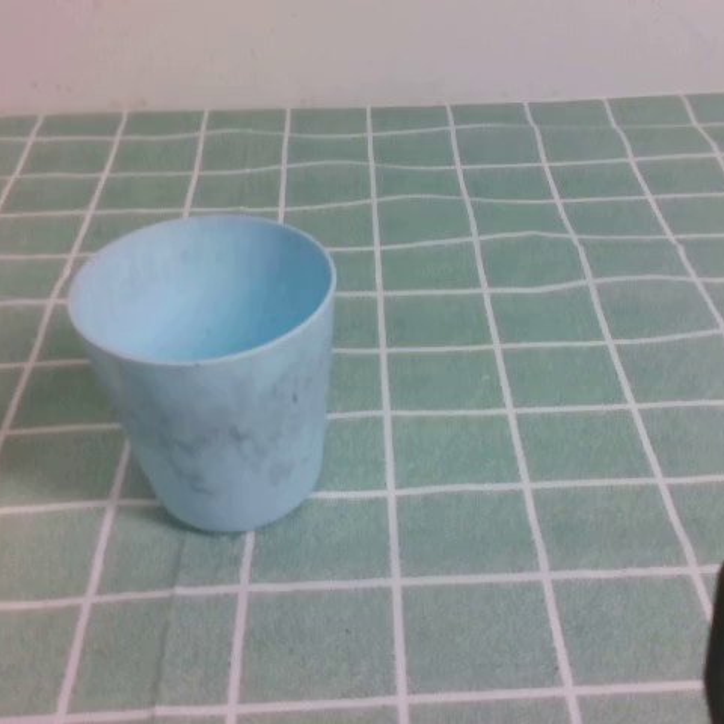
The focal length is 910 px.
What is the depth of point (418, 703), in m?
0.27
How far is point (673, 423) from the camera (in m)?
0.37
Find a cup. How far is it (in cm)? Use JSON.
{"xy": [213, 370], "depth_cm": 25.6}
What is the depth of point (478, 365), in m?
0.39
